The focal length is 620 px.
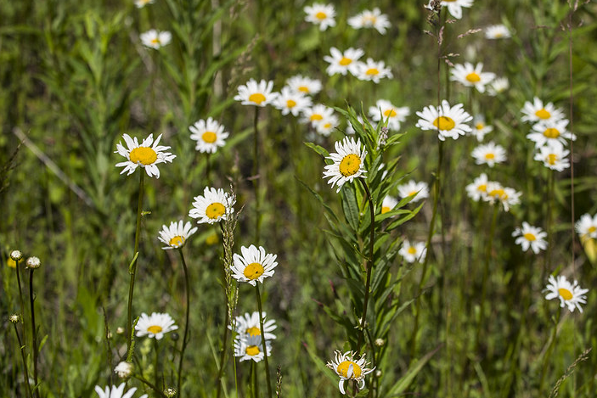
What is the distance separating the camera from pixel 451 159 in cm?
372

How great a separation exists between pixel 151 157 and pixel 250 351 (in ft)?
2.21

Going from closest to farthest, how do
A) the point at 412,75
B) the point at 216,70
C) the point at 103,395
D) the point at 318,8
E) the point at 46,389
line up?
1. the point at 103,395
2. the point at 46,389
3. the point at 216,70
4. the point at 318,8
5. the point at 412,75

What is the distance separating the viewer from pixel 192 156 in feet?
10.2

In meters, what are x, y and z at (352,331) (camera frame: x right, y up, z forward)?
(0.17, -0.40, 1.88)

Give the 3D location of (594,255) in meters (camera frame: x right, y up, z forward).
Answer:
(1.59, -0.30, 3.23)

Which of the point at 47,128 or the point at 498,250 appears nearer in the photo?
the point at 498,250

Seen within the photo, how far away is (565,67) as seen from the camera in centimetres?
446

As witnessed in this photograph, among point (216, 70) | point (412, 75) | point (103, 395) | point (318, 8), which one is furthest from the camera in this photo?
point (412, 75)

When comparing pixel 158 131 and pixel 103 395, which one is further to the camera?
pixel 158 131

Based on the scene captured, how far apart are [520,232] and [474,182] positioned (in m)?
0.37

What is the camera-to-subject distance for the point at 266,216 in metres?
3.79

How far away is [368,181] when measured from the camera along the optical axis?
1662 mm

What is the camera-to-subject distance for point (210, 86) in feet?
10.3

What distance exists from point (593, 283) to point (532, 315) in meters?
0.37

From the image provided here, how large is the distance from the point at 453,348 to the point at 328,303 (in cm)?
71

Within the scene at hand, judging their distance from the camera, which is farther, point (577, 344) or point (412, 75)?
point (412, 75)

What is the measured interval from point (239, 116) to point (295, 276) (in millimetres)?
1216

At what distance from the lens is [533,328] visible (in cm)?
307

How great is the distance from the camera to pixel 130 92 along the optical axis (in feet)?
10.9

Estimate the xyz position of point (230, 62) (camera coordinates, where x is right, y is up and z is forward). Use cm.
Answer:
(-39, 79, 361)

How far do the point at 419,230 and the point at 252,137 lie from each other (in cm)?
134

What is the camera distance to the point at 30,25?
14.6 ft
